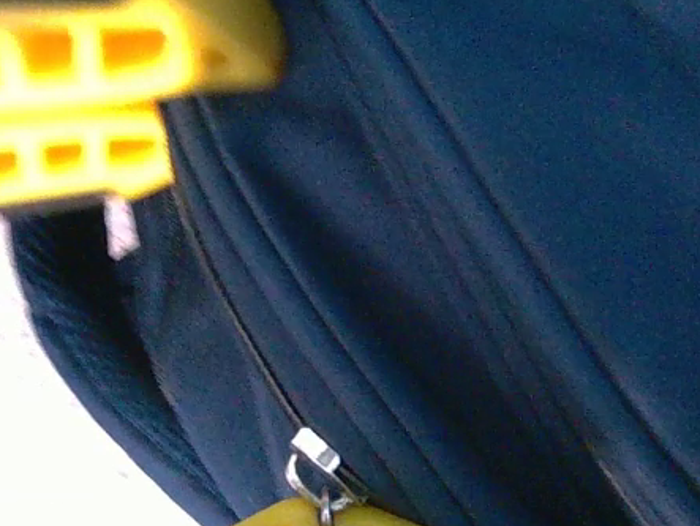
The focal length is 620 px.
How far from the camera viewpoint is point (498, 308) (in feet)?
0.304

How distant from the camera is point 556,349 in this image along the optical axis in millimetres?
87

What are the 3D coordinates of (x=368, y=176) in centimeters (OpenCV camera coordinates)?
(0.3, -1.5, 10.7)

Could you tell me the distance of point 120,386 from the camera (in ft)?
0.548

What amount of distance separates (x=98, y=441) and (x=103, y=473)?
0.45 inches

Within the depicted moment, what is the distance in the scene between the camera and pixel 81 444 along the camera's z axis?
21.7 centimetres

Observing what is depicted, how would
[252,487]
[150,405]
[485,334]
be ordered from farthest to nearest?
[150,405], [252,487], [485,334]

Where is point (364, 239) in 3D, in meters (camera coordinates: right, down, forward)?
(0.002, -0.004, 0.105)

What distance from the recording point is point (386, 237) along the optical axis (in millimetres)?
104

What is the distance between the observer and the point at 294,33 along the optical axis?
0.111m

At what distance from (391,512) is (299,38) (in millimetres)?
81

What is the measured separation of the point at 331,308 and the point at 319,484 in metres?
0.028

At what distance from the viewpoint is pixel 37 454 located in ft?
0.727

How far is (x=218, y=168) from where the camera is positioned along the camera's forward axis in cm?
10.7

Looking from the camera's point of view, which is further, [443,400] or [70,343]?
[70,343]

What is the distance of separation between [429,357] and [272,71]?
55mm

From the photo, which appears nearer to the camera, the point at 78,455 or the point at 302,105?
the point at 302,105

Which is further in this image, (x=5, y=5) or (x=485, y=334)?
(x=485, y=334)

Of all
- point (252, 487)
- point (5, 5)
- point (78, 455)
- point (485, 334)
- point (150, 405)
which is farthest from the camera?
point (78, 455)

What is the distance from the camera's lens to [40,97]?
87mm

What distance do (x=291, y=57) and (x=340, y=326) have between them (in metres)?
0.048

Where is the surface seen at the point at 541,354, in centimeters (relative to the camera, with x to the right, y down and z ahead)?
(2.7, 1.3, 8.8)
